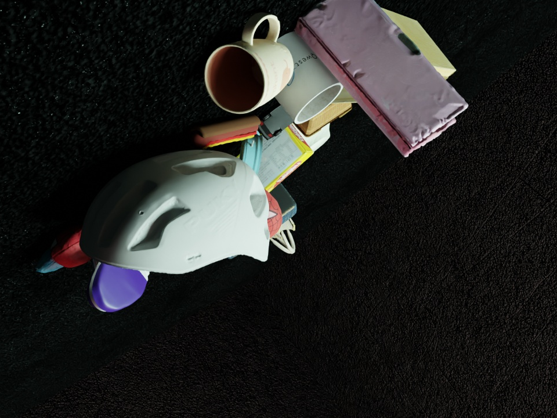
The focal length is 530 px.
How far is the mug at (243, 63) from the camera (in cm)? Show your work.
Endpoints: (206, 89), (279, 22)
Physical size ≈ 12.2 cm
Size in the image = sqrt((279 - 206)^2 + (89 - 22)^2) = 99 px
Distance = focal length * physical size / size in the image = 530 * 12.2 / 99 = 65.3 cm
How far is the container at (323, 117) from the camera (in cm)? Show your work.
Endpoints: (302, 133), (351, 95)
Physical size ≈ 11.7 cm
Size in the image = sqrt((351 - 302)^2 + (133 - 95)^2) = 62 px
Distance = focal length * physical size / size in the image = 530 * 11.7 / 62 = 100.0 cm
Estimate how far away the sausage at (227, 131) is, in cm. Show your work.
Endpoints: (194, 139), (261, 123)
Physical size ≈ 11.0 cm
Size in the image = sqrt((261 - 194)^2 + (139 - 123)^2) = 69 px
Distance = focal length * physical size / size in the image = 530 * 11.0 / 69 = 84.5 cm
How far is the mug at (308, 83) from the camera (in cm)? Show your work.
Endpoints: (277, 40), (332, 102)
Physical size ≈ 11.7 cm
Size in the image = sqrt((332 - 277)^2 + (102 - 40)^2) = 83 px
Distance = focal length * physical size / size in the image = 530 * 11.7 / 83 = 74.7 cm
